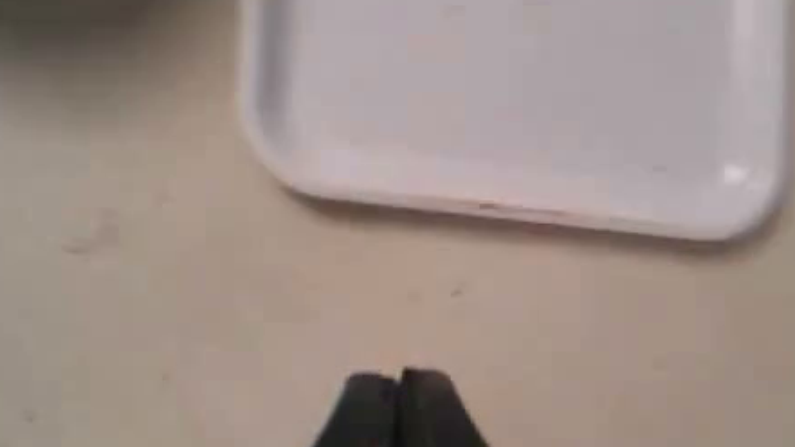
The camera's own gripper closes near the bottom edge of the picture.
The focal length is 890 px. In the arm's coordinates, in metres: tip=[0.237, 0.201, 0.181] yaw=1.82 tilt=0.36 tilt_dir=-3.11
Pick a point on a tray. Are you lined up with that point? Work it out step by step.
Tray: pixel (518, 6)
Spot straight below the gripper: (347, 284)
Error right in the image: about 0.061 m
Error up in the image: about 0.102 m
Image right, in the arm's axes = (cos(yaw), sin(yaw)) = (cos(1.82), sin(1.82)) = (-0.247, 0.969)
Image up, in the arm's axes = (-sin(yaw), cos(yaw)) = (-0.969, -0.247)
Move = error right * image right + error up * image up = 0.061 * (-0.247, 0.969) + 0.102 * (-0.969, -0.247) = (-0.114, 0.034) m
New position = tip + move = (0.237, 0.201) + (-0.114, 0.034) = (0.123, 0.235) m
Length of the move = sqrt((-0.114)^2 + 0.034^2) = 0.119 m
Lined up (within 0.02 m)? 0.119 >= 0.02, so no
